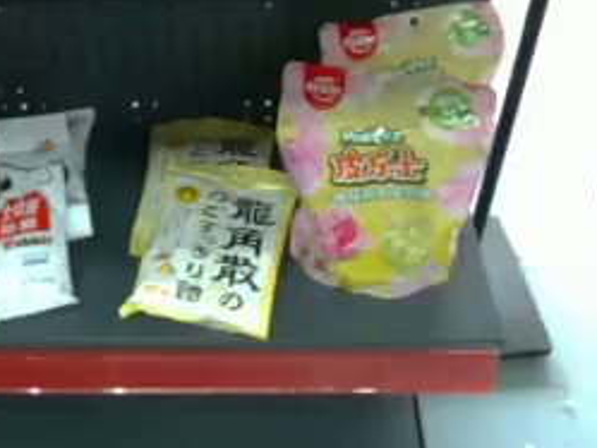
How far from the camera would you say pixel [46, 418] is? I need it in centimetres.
about 107 centimetres

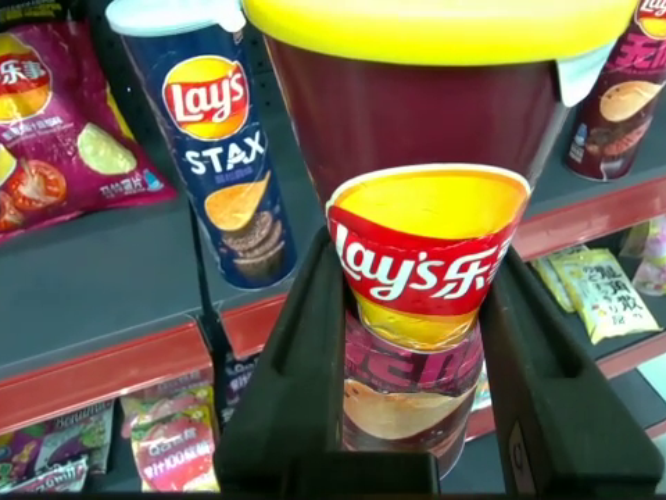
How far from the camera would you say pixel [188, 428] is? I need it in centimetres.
about 69 centimetres

